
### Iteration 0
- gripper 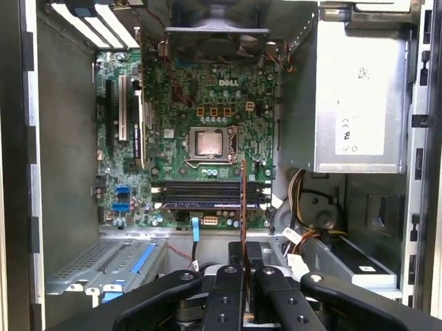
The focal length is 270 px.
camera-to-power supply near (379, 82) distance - 23 cm.

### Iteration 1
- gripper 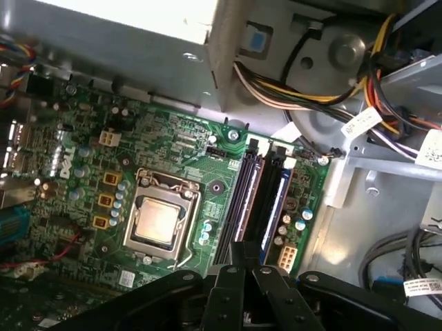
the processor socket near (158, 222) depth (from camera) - 21 cm.
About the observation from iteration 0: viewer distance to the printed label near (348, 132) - 23 cm.
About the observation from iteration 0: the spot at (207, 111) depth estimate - 37 cm.
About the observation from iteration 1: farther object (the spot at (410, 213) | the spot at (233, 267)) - The spot at (410, 213).
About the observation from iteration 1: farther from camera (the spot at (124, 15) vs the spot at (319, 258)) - The spot at (319, 258).
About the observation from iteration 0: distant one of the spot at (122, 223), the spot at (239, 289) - The spot at (122, 223).
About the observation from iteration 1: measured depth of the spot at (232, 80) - 22 cm.
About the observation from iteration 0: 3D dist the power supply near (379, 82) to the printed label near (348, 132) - 5 cm.
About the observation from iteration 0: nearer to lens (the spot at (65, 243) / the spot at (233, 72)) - The spot at (65, 243).
